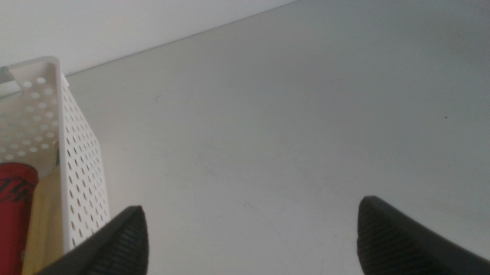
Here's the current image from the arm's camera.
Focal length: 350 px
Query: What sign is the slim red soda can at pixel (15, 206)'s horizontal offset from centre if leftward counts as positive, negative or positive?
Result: positive
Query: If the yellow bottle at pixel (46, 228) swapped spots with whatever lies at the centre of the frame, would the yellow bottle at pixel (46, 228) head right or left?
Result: right
